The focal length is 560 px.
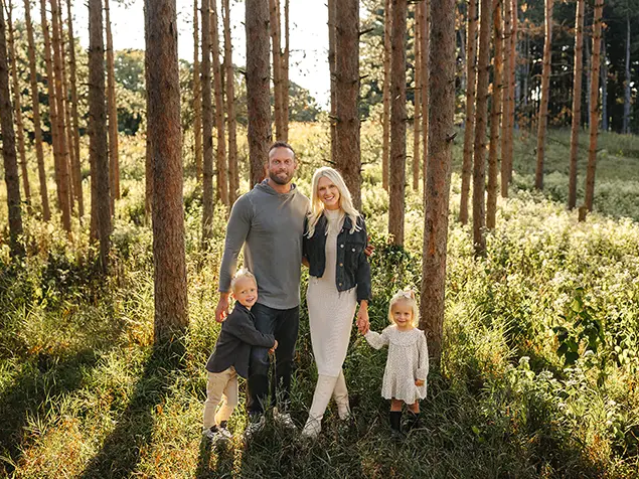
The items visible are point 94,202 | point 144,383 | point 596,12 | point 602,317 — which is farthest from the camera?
point 596,12

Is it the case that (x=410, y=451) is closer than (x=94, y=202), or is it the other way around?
(x=410, y=451)

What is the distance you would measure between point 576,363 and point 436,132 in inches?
102

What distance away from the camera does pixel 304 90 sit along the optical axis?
66.4 ft

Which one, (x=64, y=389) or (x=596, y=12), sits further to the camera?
(x=596, y=12)

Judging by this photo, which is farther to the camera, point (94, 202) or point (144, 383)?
point (94, 202)

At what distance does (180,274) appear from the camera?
6547mm

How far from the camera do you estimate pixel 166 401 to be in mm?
5122

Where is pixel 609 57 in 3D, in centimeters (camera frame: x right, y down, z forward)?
(2279, -1429, 4477)

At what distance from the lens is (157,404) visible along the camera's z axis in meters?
5.24

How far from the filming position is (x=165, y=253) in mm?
6442

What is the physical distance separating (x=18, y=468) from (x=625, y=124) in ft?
148

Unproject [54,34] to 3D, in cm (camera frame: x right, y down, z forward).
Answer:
(-669, -518, 1407)

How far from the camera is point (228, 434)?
4528 mm

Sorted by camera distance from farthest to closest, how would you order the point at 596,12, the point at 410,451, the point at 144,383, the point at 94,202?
1. the point at 596,12
2. the point at 94,202
3. the point at 144,383
4. the point at 410,451

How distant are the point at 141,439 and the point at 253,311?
4.66 ft

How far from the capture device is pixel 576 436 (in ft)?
14.8

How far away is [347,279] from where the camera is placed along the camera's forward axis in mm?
4588

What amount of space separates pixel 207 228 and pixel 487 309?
21.3ft

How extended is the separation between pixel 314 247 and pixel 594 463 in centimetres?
268

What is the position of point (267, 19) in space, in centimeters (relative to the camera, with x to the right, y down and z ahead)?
(-63, -266, 678)

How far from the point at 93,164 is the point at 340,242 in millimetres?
10319

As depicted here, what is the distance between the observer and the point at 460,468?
13.6 feet
